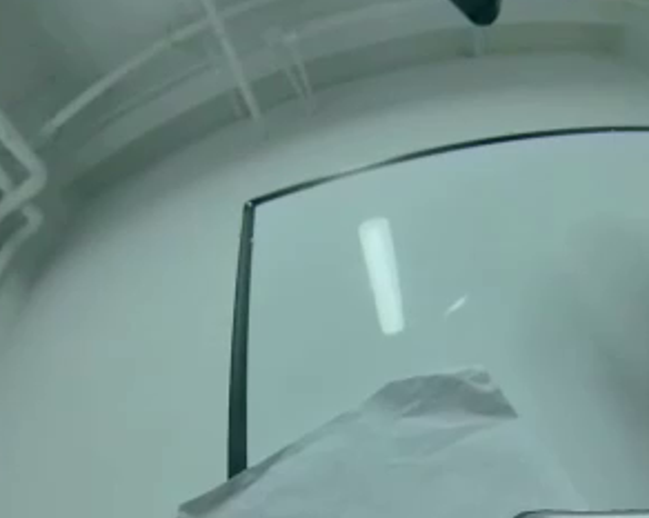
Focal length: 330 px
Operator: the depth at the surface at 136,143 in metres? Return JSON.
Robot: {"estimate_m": 2.04}
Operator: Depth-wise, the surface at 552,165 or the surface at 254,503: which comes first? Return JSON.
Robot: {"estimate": "surface at 254,503"}
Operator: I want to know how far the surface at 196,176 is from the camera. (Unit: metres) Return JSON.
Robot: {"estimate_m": 1.65}
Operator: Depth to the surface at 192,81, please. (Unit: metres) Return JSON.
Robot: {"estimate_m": 1.84}
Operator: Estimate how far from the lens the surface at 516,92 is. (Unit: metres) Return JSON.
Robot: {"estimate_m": 1.45}
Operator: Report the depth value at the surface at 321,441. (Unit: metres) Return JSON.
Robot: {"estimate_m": 0.23}
